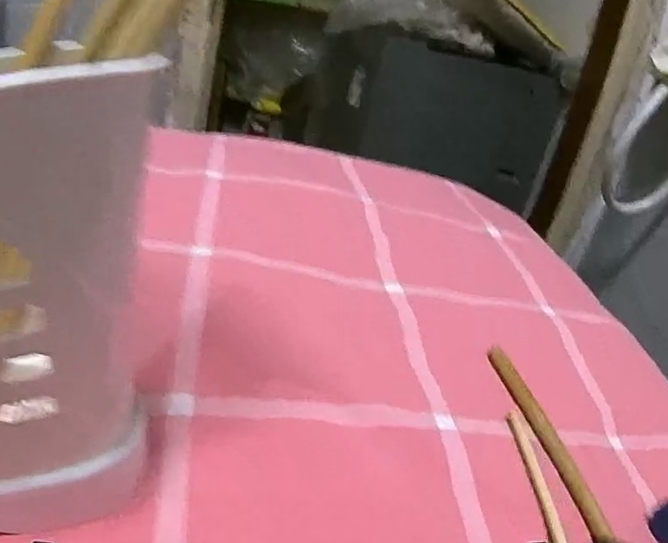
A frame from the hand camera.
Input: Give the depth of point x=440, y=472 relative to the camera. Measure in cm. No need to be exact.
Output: 19
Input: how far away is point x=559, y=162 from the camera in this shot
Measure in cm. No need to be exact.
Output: 99
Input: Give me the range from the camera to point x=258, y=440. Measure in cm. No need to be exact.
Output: 18
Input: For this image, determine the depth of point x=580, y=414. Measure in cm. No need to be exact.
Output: 25
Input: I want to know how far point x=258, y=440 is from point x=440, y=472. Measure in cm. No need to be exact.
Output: 7
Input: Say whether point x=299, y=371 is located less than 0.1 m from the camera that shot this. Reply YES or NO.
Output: NO
